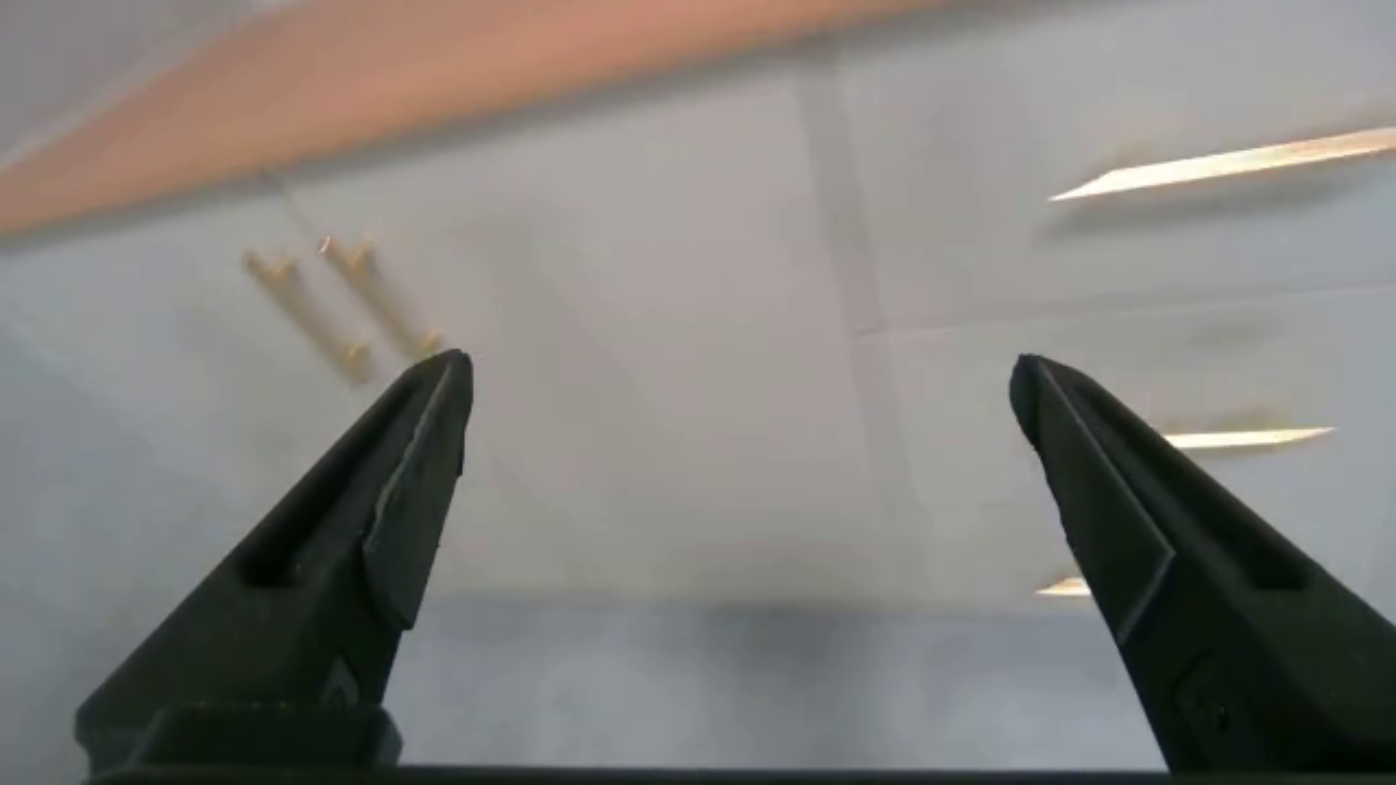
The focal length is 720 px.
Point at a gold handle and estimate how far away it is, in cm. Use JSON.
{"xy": [278, 280], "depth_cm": 57.3}
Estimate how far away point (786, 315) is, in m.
0.54
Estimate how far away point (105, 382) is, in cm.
76.1
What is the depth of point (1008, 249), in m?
0.47
